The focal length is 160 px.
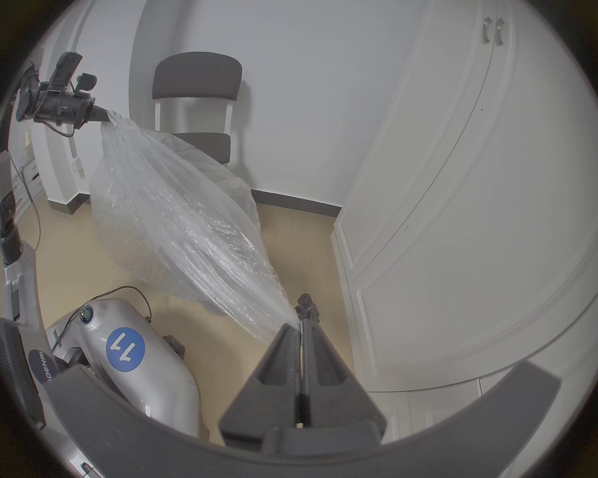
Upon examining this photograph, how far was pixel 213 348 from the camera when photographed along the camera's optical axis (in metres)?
0.43

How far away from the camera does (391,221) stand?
453 mm

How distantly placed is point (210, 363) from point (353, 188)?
91.1 centimetres

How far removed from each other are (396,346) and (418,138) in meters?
0.58

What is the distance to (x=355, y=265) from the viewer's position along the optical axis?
2.040ft

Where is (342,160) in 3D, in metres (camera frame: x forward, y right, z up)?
(0.849, 0.253, 0.462)

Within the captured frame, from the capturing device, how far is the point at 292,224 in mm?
971

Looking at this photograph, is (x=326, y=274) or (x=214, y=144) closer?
(x=214, y=144)

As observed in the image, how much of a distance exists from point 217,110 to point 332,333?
3.811 feet

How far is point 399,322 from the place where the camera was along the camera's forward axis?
34.8 cm

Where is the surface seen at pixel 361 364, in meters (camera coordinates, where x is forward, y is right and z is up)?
(0.444, 0.216, -0.424)

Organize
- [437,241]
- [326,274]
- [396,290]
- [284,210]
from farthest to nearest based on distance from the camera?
[284,210] → [326,274] → [396,290] → [437,241]

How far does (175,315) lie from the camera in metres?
0.46

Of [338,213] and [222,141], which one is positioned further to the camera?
[338,213]

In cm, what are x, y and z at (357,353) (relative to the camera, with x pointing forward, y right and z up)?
(49.1, 21.2, -41.3)

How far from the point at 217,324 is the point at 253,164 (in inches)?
32.18

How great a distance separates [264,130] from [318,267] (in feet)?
2.49

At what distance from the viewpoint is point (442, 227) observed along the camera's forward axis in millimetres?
278

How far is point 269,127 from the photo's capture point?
0.71 m

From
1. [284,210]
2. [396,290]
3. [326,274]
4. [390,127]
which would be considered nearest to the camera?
[396,290]

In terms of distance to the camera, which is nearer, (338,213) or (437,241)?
(437,241)

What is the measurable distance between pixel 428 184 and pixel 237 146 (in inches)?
34.62

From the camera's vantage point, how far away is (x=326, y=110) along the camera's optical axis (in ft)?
2.15
